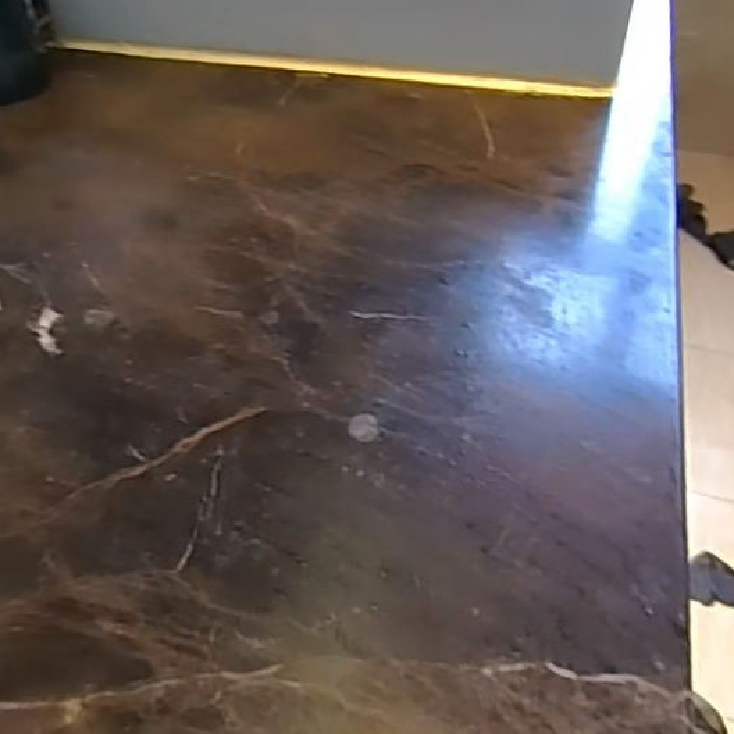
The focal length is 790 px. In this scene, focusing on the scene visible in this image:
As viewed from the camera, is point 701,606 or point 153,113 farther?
point 701,606

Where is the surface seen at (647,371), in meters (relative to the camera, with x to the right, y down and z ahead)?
(0.114, 0.001, 0.331)

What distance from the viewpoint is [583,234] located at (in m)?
0.397

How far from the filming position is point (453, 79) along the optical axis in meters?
0.514

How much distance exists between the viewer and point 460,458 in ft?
0.995

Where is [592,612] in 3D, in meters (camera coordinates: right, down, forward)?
(0.070, 0.076, 0.261)

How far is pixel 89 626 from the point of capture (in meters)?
0.255

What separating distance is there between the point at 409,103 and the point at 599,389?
0.253 m

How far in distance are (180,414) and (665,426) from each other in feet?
0.620

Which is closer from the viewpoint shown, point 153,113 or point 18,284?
point 18,284

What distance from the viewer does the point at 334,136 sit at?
46.3cm

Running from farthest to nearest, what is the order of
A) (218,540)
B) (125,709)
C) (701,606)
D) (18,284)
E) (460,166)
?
(701,606)
(460,166)
(18,284)
(218,540)
(125,709)

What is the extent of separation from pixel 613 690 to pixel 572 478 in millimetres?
75

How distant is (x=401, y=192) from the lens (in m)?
0.426

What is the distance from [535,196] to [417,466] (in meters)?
0.190

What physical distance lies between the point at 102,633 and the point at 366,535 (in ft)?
0.299

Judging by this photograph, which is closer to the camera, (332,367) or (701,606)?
(332,367)

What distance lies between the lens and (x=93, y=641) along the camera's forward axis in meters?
0.252

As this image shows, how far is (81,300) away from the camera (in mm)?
363

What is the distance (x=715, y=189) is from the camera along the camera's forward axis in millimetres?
1421

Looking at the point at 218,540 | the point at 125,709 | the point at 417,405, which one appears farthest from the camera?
the point at 417,405

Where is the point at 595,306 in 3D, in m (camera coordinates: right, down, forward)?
(0.102, -0.028, 0.360)

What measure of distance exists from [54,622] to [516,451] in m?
0.172
